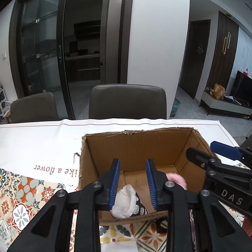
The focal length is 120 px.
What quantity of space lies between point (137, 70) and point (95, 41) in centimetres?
248.4

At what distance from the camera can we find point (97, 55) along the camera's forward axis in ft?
8.474

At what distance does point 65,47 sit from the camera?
2.586 m

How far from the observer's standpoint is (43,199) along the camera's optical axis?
22.4 cm

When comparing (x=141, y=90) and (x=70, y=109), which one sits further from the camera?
(x=70, y=109)

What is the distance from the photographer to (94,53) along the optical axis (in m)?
2.702

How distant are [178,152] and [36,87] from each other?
178.1 centimetres

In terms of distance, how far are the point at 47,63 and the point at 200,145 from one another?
1.630 m

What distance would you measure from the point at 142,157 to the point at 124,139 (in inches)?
3.16

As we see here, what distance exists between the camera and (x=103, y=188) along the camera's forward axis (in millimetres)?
78

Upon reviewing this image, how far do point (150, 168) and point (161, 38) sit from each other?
4.175ft

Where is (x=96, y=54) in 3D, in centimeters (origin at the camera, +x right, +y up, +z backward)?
(-76.9, 182.3, -257.0)

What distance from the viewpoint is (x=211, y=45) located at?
1.528 metres

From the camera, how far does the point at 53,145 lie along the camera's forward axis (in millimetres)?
381

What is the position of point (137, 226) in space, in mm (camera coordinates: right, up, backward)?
(21, -226, -196)

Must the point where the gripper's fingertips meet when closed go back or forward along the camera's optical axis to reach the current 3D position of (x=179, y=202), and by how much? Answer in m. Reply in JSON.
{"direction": "back", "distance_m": 0.073}

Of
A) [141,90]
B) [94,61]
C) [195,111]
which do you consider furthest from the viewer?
[94,61]

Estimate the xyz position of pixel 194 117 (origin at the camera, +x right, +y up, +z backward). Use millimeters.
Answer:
(1234, 177, -1916)

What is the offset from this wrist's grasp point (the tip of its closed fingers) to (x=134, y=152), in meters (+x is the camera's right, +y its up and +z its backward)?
(0.011, -0.016, -0.126)

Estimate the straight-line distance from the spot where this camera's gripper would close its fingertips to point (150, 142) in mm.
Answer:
120

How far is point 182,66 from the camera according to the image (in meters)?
2.890

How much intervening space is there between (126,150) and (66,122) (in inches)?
14.42

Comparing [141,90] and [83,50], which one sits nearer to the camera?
[141,90]

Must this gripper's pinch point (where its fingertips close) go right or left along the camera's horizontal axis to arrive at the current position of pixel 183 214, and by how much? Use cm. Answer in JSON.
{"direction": "right", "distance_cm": 2.4}

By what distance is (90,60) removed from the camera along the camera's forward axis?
2676 mm

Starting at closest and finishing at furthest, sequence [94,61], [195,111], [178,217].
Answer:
[178,217]
[195,111]
[94,61]
